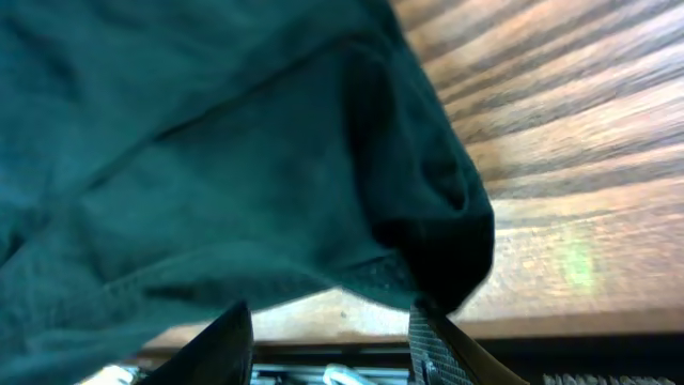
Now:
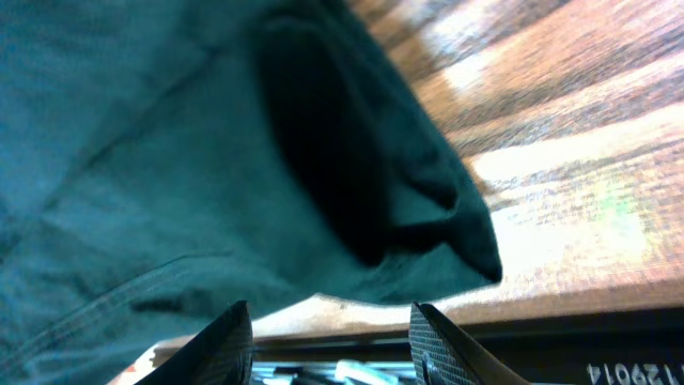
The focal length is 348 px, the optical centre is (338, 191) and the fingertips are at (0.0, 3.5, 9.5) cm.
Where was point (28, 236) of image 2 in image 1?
[60, 216]
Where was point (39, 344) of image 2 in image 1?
[46, 323]
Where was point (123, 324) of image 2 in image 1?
[132, 308]
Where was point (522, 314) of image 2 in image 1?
[497, 333]
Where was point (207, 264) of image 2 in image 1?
[229, 254]
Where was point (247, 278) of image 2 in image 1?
[264, 269]
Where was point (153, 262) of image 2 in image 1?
[174, 249]
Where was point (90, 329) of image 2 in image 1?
[99, 311]
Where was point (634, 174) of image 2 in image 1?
[590, 229]
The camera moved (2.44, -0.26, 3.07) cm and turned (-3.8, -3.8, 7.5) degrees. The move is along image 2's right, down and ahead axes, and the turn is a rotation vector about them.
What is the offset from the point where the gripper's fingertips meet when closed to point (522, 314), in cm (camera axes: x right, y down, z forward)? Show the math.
Match in image 1: (497, 333)
Lens distortion: small
Without the rotation = (497, 333) rotated by (3.8, 3.8, -7.5) degrees = (538, 288)
Parallax in y = 288 - 314 = -26 px
Pixels from centre = 288 - 191 = 97 px
Depth = (focal length × move down - pixels from centre × move ahead) / parallax = (348 × (-0.26) - 97 × 3.07) / (-26) = (-90.48 - 297.79) / (-26) = -388.27 / (-26) = 14.9 cm
Right of the camera = (x - centre x) × depth / focal length = (522 - 338) × 14.9 / 348 = 7.9 cm
Down from the camera = (y - centre y) × depth / focal length = (314 - 191) × 14.9 / 348 = 5.3 cm
From the fingertips = (right, down, depth) - fingertips = (7.9, 5.3, 14.9) - (0.0, 3.5, 9.5) = (7.9, 1.8, 5.4) cm
Between the fingers? no
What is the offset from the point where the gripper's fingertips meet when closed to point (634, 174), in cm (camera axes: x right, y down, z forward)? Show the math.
Match in image 1: (590, 229)
Lens distortion: small
Without the rotation = (590, 229) rotated by (3.8, 3.8, -7.5) degrees = (628, 171)
Parallax in x = 628 - 634 = -6 px, too small to triangulate
Depth by eye ≈ 8.0 cm
Right of the camera = (x - centre x) × depth / focal length = (634 - 338) × 8.0 / 348 = 6.8 cm
Down from the camera = (y - centre y) × depth / focal length = (174 - 191) × 8.0 / 348 = -0.4 cm
From the fingertips = (right, down, depth) - fingertips = (6.8, -0.4, 8.0) - (0.0, 3.5, 9.5) = (6.8, -3.9, -1.5) cm
Between the fingers? no
